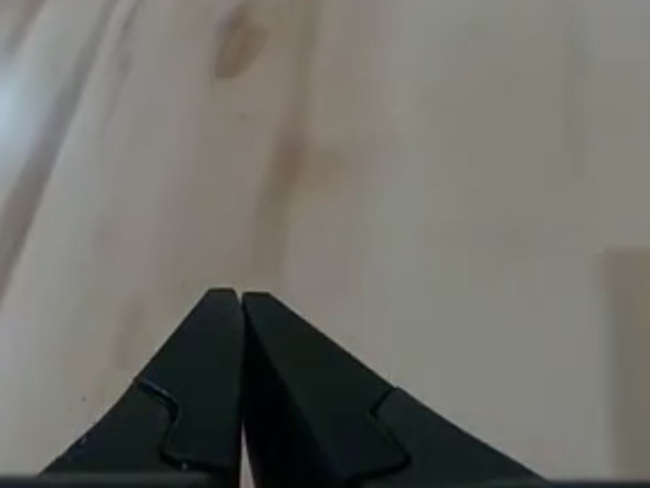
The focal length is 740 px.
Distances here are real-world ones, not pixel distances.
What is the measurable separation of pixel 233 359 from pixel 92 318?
6.66 inches

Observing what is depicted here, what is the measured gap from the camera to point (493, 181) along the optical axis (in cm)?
22.9

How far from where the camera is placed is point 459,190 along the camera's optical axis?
230 millimetres

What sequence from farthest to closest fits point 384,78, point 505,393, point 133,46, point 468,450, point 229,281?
point 133,46 → point 384,78 → point 229,281 → point 505,393 → point 468,450

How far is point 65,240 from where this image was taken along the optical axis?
0.257m

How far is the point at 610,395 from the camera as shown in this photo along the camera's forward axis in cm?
19.1

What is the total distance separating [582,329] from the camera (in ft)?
0.657

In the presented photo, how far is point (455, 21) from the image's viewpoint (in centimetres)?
26.8

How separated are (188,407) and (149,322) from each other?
16.7 cm

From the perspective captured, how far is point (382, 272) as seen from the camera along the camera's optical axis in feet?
0.727

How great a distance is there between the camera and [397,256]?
0.223 meters

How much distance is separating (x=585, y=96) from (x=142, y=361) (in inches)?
6.13

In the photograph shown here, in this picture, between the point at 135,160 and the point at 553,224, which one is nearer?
the point at 553,224

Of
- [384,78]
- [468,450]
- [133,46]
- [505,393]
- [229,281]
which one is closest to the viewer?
[468,450]

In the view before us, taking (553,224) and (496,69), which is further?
(496,69)

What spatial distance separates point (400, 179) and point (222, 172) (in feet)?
0.202

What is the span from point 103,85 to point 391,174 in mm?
135

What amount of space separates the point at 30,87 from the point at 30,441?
16.5cm

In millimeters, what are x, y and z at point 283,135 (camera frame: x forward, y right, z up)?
(258, -15, 38)

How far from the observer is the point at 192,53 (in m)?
0.294

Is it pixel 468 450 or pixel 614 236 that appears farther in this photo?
pixel 614 236

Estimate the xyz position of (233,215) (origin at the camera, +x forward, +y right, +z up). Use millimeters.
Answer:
(245, -31, 9)

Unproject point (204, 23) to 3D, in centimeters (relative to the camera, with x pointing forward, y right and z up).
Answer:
(30.2, -5.1, 9.2)
